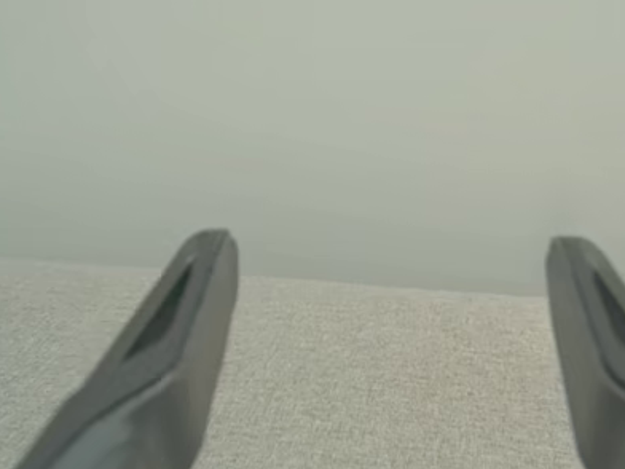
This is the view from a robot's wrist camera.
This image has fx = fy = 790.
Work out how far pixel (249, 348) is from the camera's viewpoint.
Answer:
0.430 meters
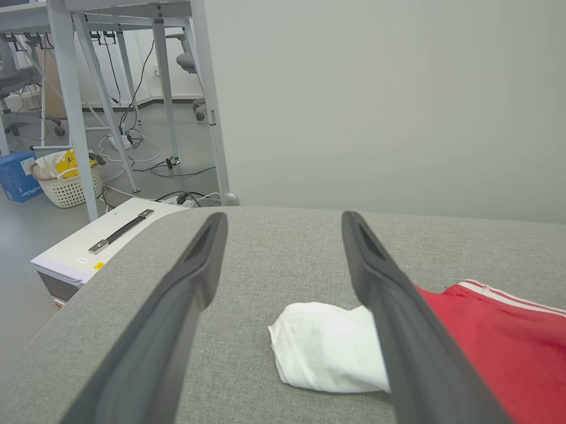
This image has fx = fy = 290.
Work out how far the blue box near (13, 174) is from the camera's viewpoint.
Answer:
1.191 meters
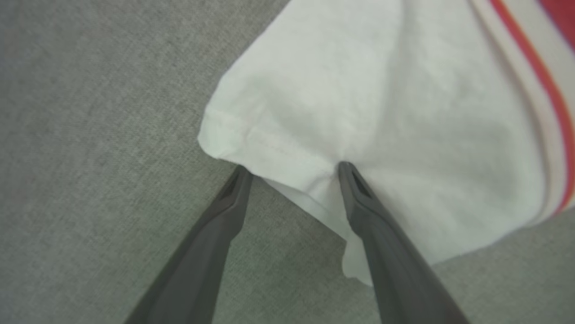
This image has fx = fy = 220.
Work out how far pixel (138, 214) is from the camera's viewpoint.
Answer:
0.093 meters
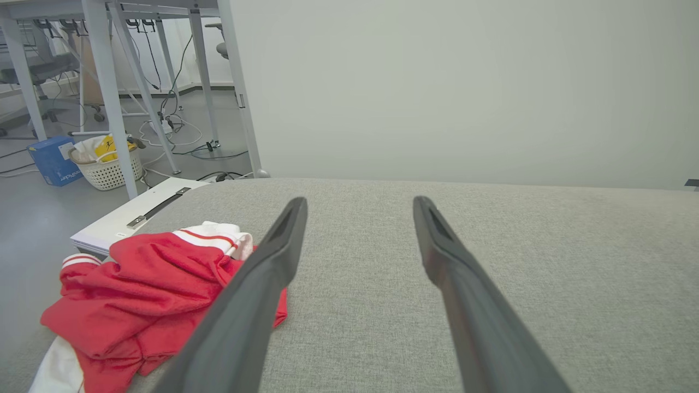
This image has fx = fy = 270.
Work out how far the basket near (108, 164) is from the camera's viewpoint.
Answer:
1.118 meters
